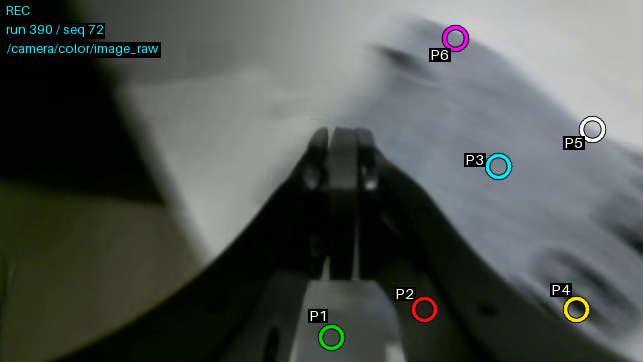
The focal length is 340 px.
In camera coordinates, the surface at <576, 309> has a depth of 19.8 cm.
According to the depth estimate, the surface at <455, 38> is 25.6 cm from the camera.
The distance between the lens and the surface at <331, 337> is 25.5 cm.
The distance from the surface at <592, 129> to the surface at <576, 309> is 11.5 cm.
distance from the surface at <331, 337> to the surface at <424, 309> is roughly 21.1 cm
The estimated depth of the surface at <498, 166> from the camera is 23.0 cm.
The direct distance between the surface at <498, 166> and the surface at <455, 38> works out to 10.4 cm.
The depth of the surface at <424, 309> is 6.6 cm.
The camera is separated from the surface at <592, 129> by 21.1 cm.
